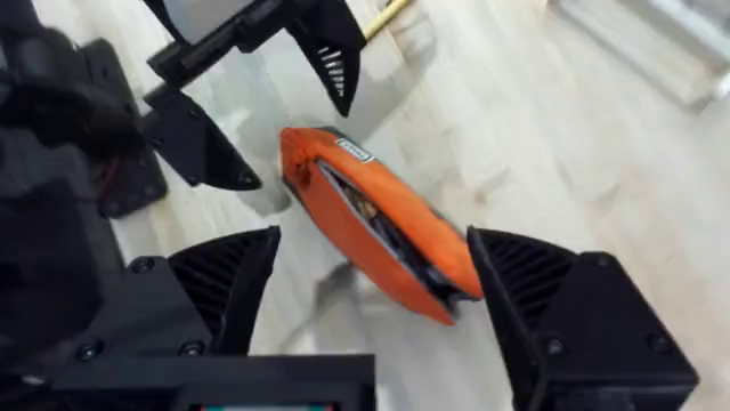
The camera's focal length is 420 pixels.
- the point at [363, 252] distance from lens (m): 0.371
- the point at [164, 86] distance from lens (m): 0.288
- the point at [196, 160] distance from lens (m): 0.299
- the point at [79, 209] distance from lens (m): 0.448
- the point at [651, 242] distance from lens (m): 0.405
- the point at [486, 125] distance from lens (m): 0.432
